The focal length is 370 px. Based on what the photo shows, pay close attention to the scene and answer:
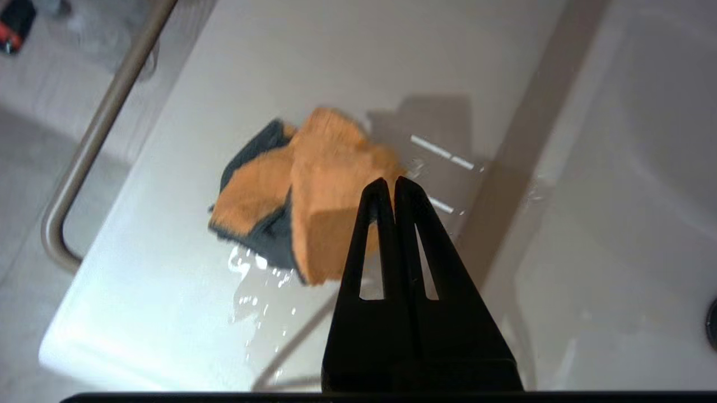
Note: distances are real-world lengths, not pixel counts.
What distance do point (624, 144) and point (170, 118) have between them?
1.189ft

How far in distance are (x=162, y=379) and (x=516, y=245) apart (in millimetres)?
267

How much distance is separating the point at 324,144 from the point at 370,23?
0.361 feet

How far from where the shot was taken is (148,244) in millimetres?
236

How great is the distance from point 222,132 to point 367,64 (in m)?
0.11

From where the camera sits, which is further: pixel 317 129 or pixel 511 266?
pixel 511 266

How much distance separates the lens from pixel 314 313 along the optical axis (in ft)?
0.81

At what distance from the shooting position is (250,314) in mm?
243

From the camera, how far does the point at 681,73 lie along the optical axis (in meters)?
0.26

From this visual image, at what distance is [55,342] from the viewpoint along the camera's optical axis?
0.23m

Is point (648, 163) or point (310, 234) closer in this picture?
point (310, 234)

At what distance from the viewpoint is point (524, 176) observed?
0.856 feet

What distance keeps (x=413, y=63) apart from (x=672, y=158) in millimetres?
250

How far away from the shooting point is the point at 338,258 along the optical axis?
0.20 metres

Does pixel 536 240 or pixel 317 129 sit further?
pixel 536 240

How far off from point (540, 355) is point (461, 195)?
168mm

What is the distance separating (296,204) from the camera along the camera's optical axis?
0.623 ft

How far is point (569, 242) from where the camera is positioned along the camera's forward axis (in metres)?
0.31

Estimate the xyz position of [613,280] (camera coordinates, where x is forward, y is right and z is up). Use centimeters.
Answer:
(32.0, 22.6, -6.4)

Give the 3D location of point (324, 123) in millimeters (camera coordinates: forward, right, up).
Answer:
(209, -20, 48)

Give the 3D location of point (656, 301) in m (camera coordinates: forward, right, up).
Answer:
(0.328, 0.271, -0.085)
